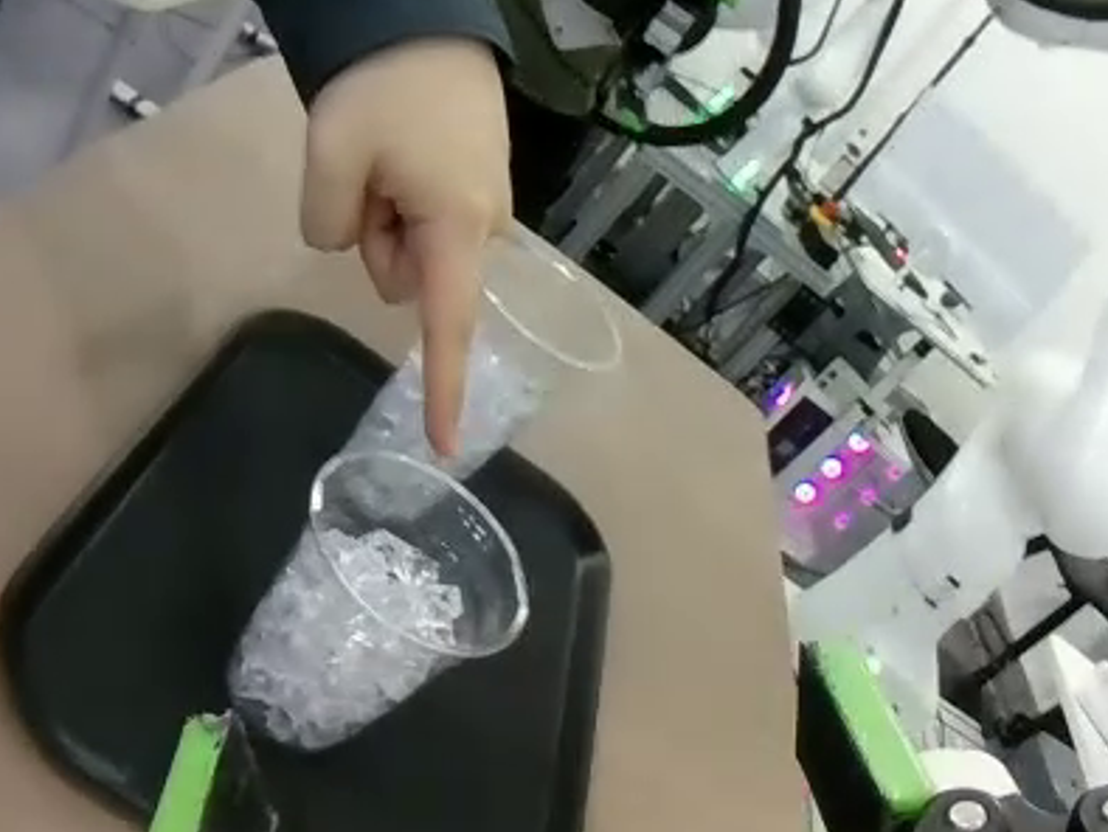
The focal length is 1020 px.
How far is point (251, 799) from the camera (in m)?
0.133
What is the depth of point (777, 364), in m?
2.737
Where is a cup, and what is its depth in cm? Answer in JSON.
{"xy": [426, 555], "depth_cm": 40.5}
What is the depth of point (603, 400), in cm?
79.1
